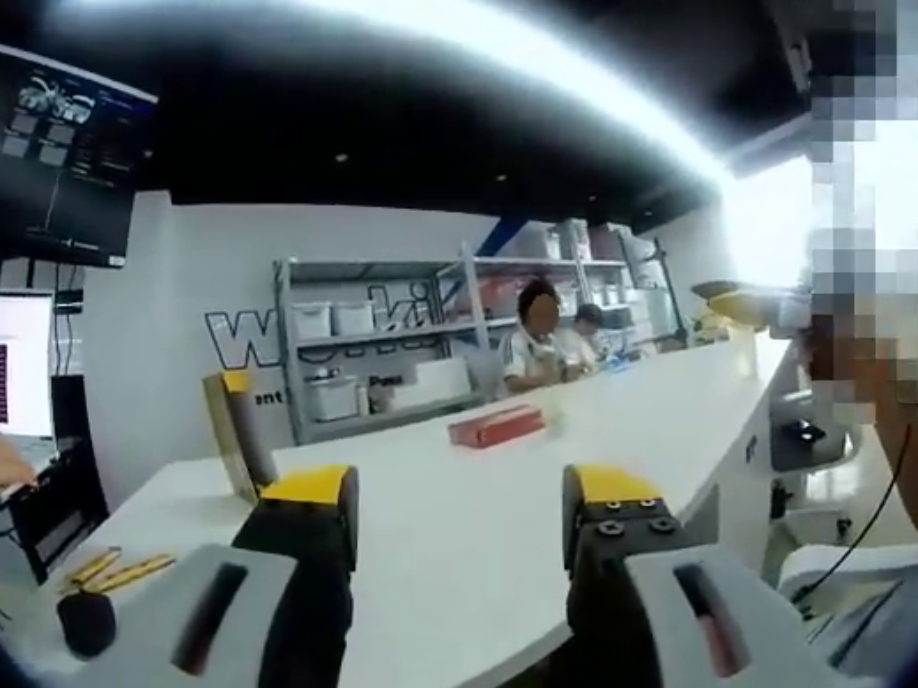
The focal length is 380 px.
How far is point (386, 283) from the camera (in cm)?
331.4
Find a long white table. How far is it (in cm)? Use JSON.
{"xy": [448, 550], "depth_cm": 33.9}
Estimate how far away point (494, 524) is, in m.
0.392
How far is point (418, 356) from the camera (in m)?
3.246
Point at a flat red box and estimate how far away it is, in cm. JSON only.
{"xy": [496, 428], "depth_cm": 84.3}
